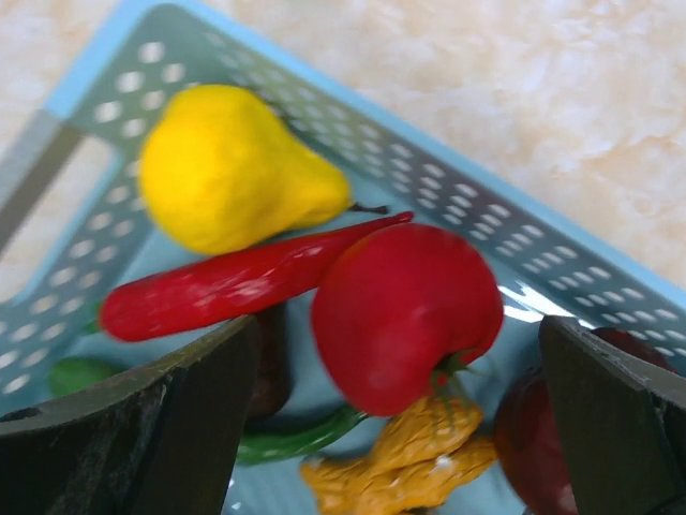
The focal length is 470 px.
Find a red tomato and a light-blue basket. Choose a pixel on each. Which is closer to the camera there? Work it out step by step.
Red tomato: at (406, 308), depth ≈ 16.5 cm
Light-blue basket: at (166, 45), depth ≈ 18.6 cm
Compare the depths: 16.5 < 18.6
Closer: red tomato
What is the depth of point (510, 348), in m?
0.24
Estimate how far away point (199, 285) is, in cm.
20.6
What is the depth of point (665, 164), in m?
0.25
